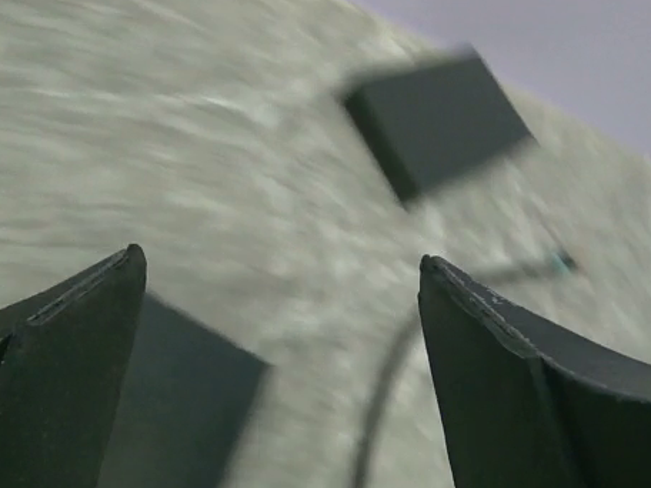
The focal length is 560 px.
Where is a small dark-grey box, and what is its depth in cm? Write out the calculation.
Position in the image: (436, 123)
Endpoints: (406, 66), (468, 175)
Size in the image = sqrt((468 - 406)^2 + (175 - 66)^2) = 125 px
Actual size: about 9.7 cm
Depth = focal length * actual size / size in the image = 560 * 9.7 / 125 = 43.5 cm
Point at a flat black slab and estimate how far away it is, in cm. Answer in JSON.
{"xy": [183, 425], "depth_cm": 24.5}
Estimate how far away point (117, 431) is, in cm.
23.2
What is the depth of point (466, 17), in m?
0.489
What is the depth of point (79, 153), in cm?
30.3
